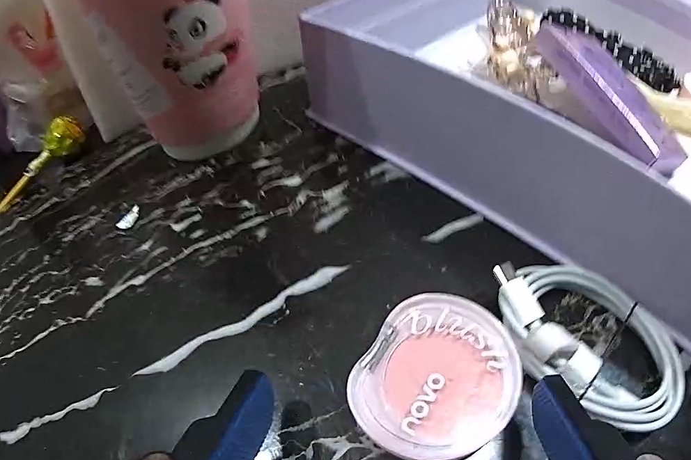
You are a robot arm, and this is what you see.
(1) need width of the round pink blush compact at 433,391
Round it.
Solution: About 0.05m.
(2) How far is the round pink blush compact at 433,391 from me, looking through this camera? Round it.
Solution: About 0.13m.
